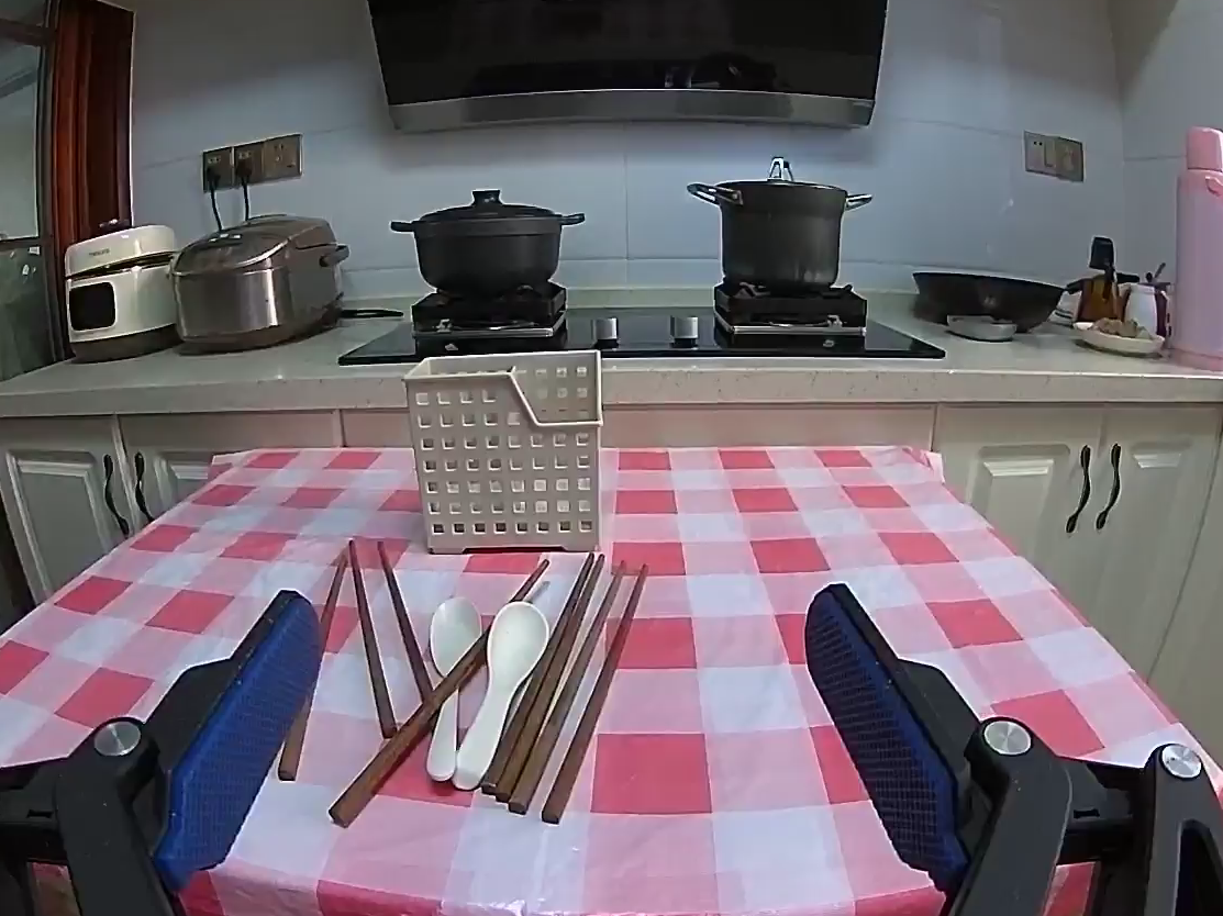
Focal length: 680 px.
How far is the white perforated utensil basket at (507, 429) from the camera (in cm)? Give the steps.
True span ≈ 14.2 cm
Edges: (414, 454), (598, 449)
Span in the image = √((598 - 414)² + (454 - 449)²) = 184 px
Depth = focal length × true span / span in the image = 680 × 14.2 / 184 = 52.5 cm
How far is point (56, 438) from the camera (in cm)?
87.7
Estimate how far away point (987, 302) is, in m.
1.016
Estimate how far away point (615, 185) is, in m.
1.269
